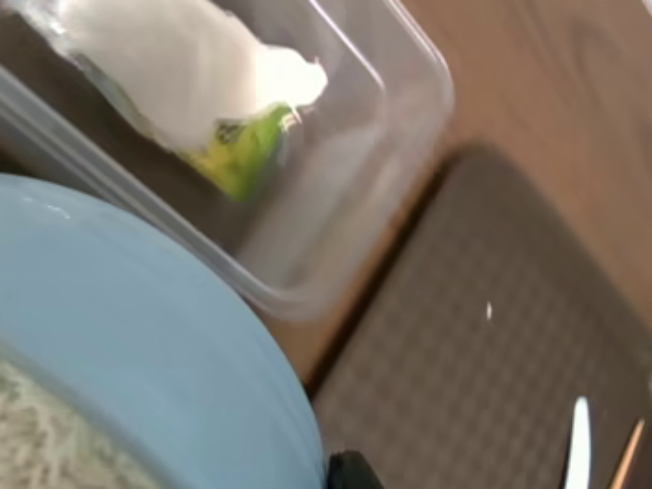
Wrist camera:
Is a light blue cup visible? True or false? -> true
Need the farther of the spot at pixel (162, 43) and the spot at pixel (484, 386) from the camera. -> spot at pixel (484, 386)
